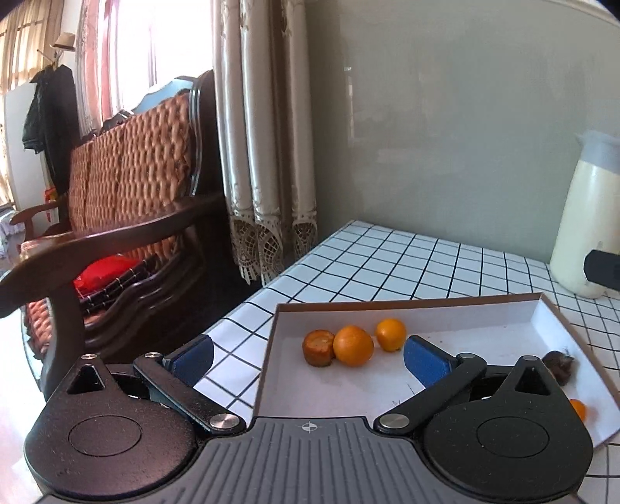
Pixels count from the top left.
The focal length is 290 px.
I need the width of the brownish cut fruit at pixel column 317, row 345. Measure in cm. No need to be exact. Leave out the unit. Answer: 3
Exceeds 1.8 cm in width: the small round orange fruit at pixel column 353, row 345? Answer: yes
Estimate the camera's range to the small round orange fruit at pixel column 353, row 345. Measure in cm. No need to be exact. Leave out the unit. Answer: 25
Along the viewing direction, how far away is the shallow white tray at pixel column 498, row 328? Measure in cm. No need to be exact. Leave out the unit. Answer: 29
